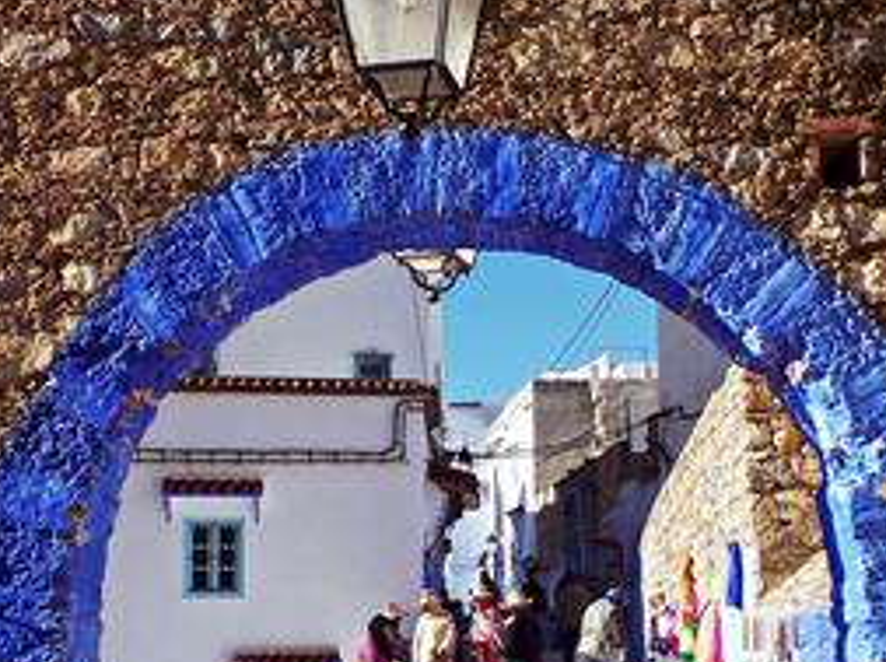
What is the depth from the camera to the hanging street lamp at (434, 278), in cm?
659.8
